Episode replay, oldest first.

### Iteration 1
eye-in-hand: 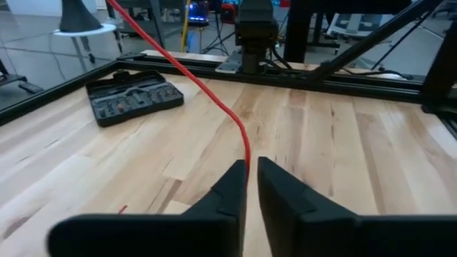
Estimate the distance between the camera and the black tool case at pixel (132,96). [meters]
0.446 m

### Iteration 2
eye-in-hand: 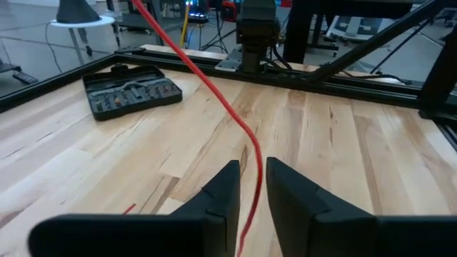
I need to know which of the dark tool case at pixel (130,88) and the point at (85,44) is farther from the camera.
the point at (85,44)
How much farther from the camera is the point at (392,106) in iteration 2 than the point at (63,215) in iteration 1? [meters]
0.214 m
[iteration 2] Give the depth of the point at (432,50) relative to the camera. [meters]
3.329 m

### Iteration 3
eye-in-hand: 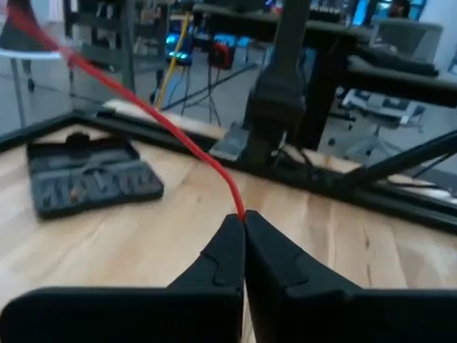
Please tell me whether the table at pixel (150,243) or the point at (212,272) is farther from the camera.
the table at pixel (150,243)
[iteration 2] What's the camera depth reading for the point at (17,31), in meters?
3.366 m
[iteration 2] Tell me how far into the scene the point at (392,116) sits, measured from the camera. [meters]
0.426 m
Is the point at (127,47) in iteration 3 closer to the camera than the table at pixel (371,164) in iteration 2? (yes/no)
no
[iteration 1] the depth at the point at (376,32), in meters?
0.414 m
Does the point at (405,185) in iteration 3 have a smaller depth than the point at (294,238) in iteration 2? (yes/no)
no
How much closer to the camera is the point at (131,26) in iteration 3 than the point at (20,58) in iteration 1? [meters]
0.502 m
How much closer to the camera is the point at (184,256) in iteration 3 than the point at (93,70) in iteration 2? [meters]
0.211 m
